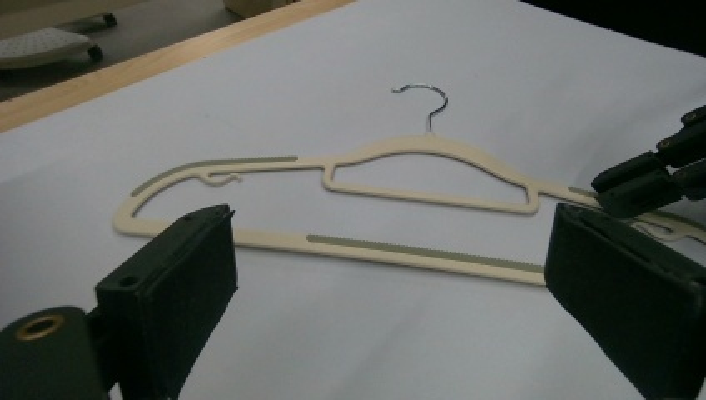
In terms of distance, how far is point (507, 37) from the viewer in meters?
0.42

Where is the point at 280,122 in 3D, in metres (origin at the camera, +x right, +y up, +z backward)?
(-0.064, 0.068, -0.315)

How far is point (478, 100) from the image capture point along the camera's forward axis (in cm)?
33.8

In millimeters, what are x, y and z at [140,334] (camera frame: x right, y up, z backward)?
(-36, -23, -61)

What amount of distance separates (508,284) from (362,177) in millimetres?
123

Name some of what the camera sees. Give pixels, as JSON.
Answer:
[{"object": "hanger", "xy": [375, 247]}]

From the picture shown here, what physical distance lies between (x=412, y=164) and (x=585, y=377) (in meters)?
0.17

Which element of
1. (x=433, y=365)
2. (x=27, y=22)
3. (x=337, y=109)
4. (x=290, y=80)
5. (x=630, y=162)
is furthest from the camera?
(x=27, y=22)

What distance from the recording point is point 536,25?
440 millimetres

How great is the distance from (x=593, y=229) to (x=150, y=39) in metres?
2.04

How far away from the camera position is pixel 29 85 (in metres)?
1.40

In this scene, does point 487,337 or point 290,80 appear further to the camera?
point 290,80

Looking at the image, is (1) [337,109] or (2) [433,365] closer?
(2) [433,365]

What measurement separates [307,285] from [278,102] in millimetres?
190

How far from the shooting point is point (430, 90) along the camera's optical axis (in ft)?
1.15

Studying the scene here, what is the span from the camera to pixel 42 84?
1415 mm

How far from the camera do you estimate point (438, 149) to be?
29.3cm

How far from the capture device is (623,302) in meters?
0.07
